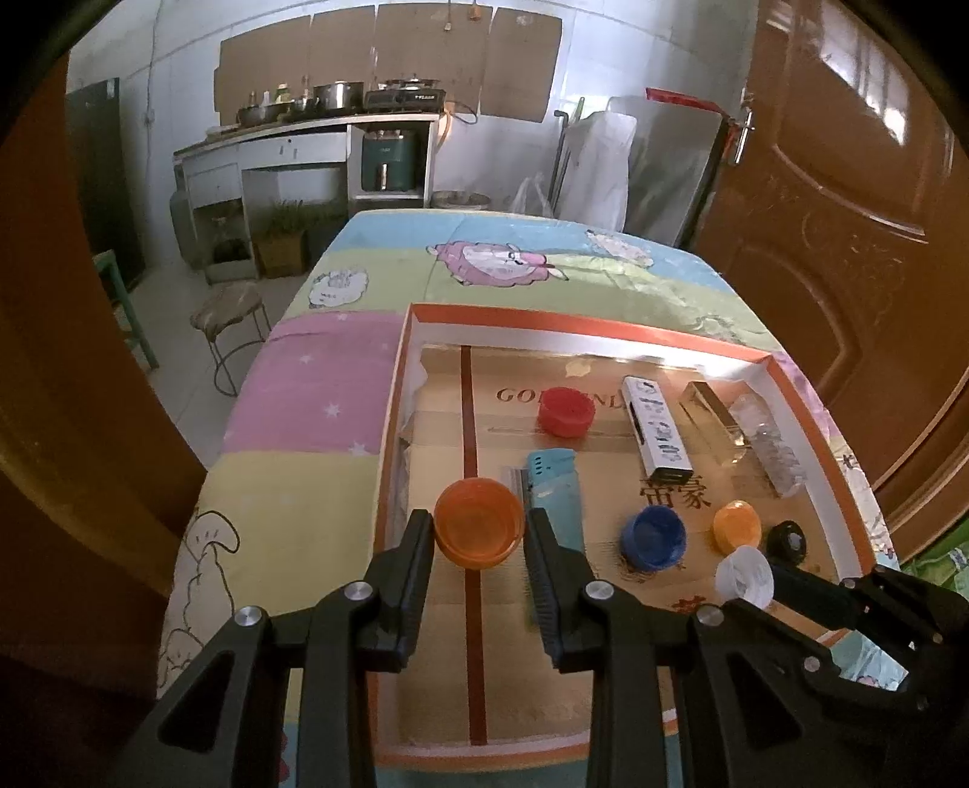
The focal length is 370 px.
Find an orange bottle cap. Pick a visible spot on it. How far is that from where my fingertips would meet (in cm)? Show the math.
Where the fingertips would meet: pixel (480, 520), depth ≈ 13.1 cm
Orange bottle cap: pixel (479, 518), depth ≈ 11.8 cm
Ahead = object depth - fingertip depth = 11.8 - 13.1 = -1.3 cm
Right of the fingertips ≈ 0.0 cm
Down from the fingertips ≈ -0.4 cm
Total distance = sqrt(ahead^2 + right^2 + down^2) = sqrt((-1.3)^2 + 0.0^2 + (-0.4)^2) = 1.4 cm
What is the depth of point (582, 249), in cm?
39.1
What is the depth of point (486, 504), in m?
0.121
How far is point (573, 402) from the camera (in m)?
0.198
